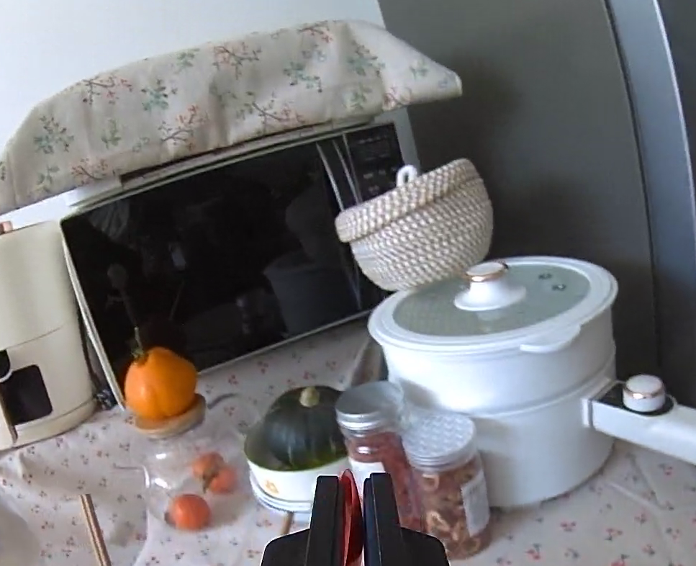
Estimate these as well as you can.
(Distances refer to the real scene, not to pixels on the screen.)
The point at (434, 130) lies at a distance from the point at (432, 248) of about 49.6 cm.
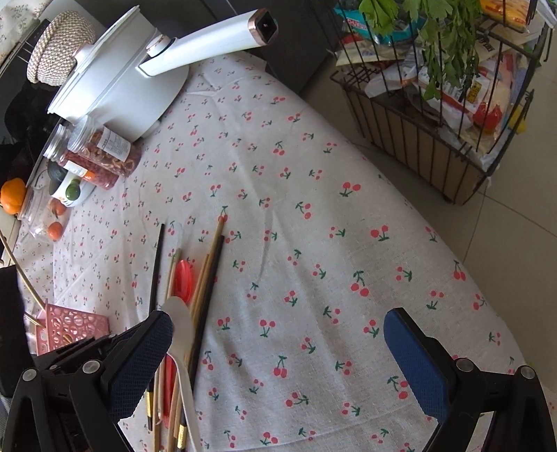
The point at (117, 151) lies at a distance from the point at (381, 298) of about 40.3 cm.
